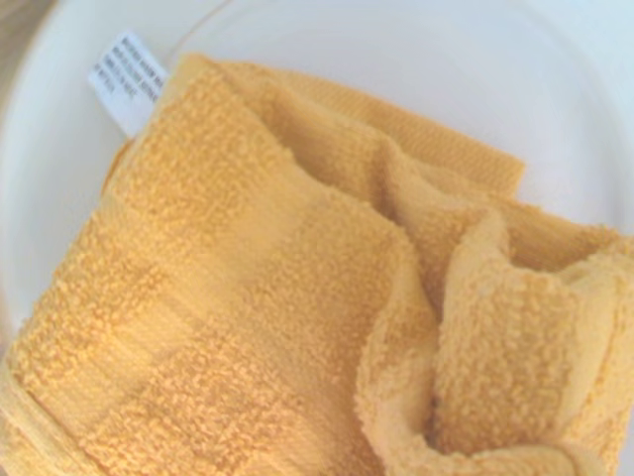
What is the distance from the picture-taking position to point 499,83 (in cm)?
20.9

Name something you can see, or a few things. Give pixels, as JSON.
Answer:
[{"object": "white care label", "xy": [126, 79]}]

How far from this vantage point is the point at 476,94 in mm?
208
